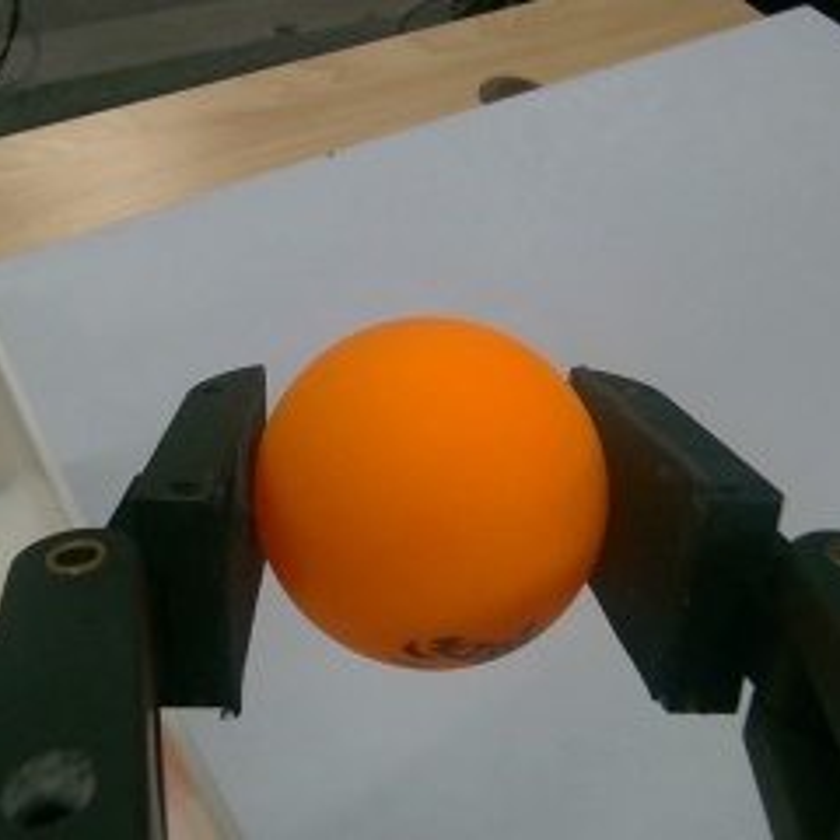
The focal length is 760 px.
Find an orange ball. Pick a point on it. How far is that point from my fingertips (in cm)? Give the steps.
Where the fingertips would meet: pixel (407, 433), depth ≈ 11.2 cm
Orange ball: pixel (428, 491), depth ≈ 7.8 cm
Ahead = object depth - fingertip depth = 7.8 - 11.2 = -3.4 cm
Right of the fingertips ≈ -0.1 cm
Down from the fingertips ≈ 0.5 cm
Total distance = sqrt(ahead^2 + right^2 + down^2) = sqrt((-3.4)^2 + (-0.1)^2 + 0.5^2) = 3.4 cm
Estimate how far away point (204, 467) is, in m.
0.08
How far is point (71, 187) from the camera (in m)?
0.38
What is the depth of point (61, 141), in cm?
39.3
